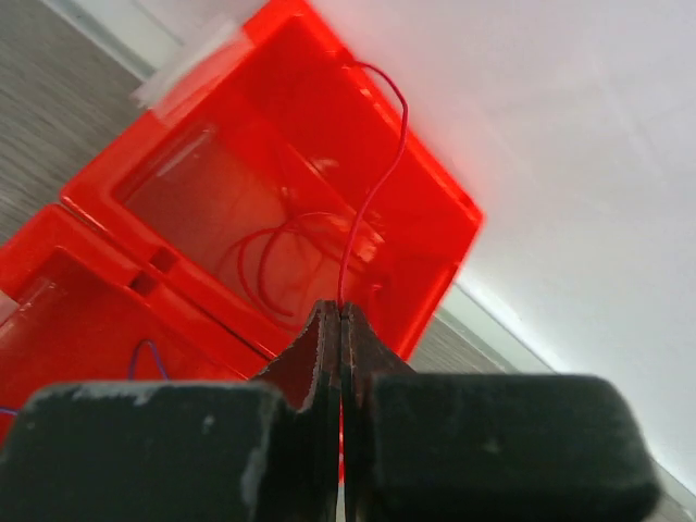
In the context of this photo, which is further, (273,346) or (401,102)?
(401,102)

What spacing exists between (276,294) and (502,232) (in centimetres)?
13.5

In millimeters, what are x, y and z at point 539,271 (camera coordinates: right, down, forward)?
(118, 5, 264)

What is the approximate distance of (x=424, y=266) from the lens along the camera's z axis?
0.254 m

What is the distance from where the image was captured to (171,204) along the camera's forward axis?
213mm

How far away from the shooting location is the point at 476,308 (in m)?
0.336

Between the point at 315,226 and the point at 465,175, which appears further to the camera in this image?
the point at 315,226

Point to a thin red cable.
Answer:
[375,185]

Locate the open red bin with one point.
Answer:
(98, 185)

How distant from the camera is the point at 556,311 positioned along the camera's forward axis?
0.298 metres

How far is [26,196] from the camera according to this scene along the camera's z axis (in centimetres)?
18.2

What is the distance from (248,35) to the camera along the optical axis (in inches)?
6.13

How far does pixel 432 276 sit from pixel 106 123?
186 mm

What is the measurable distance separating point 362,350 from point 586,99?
0.126 m

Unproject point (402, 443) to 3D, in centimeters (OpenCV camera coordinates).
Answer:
(0.4, 1.3, 3.2)

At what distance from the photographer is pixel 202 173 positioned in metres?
0.221

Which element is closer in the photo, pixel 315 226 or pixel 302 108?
pixel 302 108

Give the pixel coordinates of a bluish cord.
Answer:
(156, 355)

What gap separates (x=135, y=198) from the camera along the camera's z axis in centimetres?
20.4

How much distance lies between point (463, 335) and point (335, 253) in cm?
12.6
